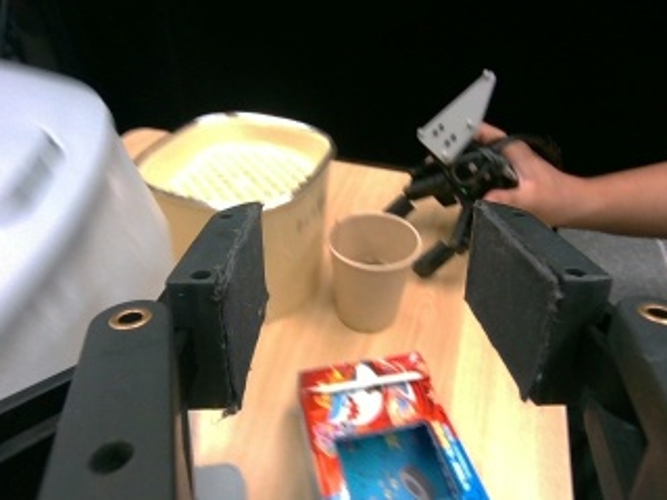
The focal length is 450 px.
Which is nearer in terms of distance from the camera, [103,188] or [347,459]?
[103,188]

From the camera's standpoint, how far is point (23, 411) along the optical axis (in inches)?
2.62

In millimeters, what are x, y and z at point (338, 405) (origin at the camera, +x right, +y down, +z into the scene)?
(3, 99, 289)

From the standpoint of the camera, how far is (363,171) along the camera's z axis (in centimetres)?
60.2

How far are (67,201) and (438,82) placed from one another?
0.976 meters

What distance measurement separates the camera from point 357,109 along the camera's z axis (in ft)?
3.624

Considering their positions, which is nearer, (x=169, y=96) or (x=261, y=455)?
(x=261, y=455)

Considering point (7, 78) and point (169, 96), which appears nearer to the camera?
point (7, 78)

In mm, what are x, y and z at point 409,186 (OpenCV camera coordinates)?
(81, -67, 480)

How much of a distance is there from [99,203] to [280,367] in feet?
0.894

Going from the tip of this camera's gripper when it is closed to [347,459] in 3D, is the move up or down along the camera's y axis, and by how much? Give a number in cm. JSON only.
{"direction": "down", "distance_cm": 13.9}

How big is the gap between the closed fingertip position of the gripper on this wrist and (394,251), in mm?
278

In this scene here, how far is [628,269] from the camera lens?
56.69 inches

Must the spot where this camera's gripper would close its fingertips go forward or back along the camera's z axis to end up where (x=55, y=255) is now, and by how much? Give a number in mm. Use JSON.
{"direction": "back", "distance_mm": 22}

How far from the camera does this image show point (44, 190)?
0.329 ft

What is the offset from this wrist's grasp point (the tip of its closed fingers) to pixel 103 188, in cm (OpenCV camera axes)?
(-6.9, -1.8, 0.3)

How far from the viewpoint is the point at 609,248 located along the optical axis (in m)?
1.513

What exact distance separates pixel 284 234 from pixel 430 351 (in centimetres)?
15.6

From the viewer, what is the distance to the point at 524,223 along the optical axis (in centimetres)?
9.7

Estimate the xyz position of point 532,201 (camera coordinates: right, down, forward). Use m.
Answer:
(0.182, -0.045, 0.410)

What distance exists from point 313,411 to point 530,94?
0.835 meters

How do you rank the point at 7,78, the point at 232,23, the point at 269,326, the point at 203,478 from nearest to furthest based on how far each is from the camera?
the point at 7,78
the point at 203,478
the point at 269,326
the point at 232,23

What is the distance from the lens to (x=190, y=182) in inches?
14.95

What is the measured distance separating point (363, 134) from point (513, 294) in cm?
108.7

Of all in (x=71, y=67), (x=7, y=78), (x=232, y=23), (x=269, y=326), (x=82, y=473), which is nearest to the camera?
(x=82, y=473)

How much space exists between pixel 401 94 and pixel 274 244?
0.794 metres

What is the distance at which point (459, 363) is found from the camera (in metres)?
0.367
